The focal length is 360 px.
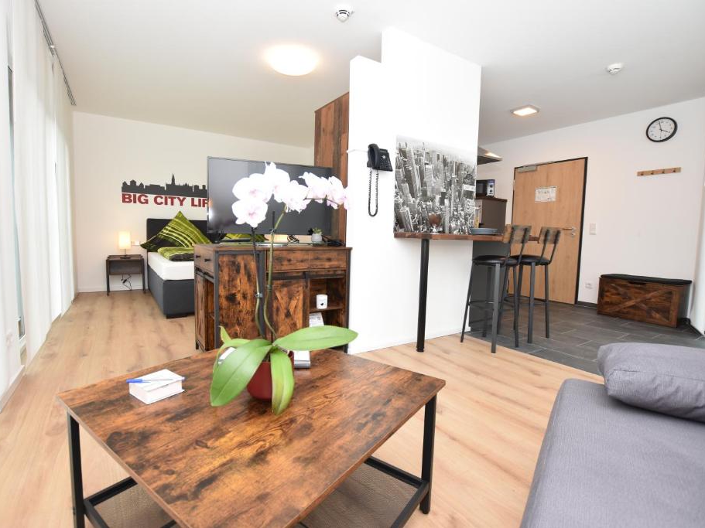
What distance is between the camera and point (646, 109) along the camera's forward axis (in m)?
4.55

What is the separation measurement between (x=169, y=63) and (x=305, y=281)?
8.77ft

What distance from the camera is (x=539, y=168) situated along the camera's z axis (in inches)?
220

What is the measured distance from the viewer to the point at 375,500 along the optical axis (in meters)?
1.22

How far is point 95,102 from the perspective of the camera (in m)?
4.47

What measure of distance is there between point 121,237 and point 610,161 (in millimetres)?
6789

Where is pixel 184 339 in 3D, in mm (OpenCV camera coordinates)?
(-1426, 643, 2981)

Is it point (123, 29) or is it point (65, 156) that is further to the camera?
point (65, 156)

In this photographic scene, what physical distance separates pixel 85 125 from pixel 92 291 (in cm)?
237

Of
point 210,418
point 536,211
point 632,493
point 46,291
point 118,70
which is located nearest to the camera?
point 632,493

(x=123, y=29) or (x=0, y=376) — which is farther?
(x=123, y=29)

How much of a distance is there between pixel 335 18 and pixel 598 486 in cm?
307

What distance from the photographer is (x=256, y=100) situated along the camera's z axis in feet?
14.4

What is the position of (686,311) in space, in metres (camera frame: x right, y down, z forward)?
(3.70, 0.54, 4.17)

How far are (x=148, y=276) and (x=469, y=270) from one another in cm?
449

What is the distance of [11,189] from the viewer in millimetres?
1954

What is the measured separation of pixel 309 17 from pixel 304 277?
1.95m

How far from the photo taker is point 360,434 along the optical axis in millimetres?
849

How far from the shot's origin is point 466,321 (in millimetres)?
3453

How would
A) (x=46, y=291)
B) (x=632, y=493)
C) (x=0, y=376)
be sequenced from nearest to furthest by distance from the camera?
(x=632, y=493)
(x=0, y=376)
(x=46, y=291)

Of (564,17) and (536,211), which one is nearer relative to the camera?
(564,17)

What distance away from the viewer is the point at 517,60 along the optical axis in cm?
336

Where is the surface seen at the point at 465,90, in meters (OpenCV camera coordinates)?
(1.04, -1.60, 3.38)
